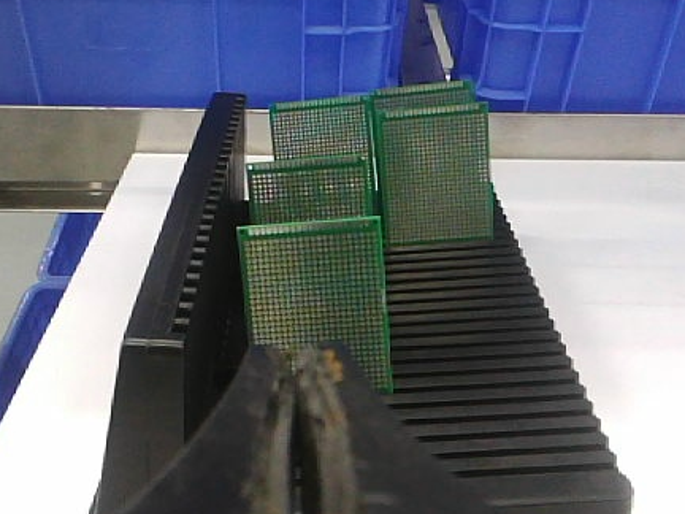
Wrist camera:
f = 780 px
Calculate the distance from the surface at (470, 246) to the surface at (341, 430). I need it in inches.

13.7 in.

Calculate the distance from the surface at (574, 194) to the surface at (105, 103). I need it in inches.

14.1 in.

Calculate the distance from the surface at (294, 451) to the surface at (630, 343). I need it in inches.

13.8 in.

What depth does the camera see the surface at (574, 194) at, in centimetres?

57.0 cm.

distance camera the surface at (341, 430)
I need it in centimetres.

9.2 cm.

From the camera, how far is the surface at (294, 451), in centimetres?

10.9 cm.

